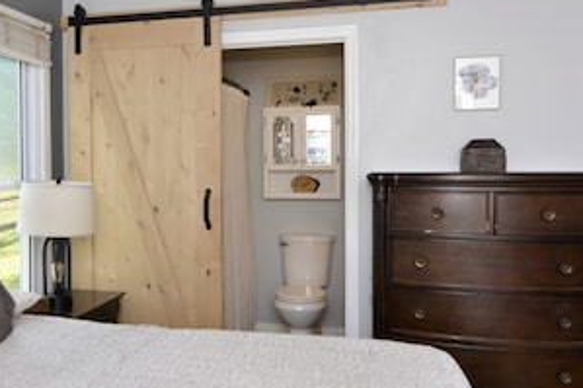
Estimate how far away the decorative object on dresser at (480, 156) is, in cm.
287.3
